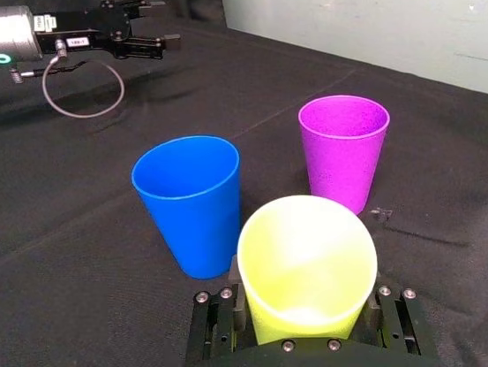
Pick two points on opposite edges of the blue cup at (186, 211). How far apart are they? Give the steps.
Real span ≈ 5.4 cm
Edge pixels: (158, 227), (238, 182)
Span in pixels = √((238 - 158)² + (227 - 182)²) = 92 px
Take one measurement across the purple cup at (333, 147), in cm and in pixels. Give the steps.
Real span ≈ 5.5 cm
Edge pixels: (302, 139), (378, 160)
Span in pixels = √((378 - 302)² + (160 - 139)²) = 79 px
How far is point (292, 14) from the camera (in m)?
0.982
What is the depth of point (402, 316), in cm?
14.9
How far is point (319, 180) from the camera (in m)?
0.257
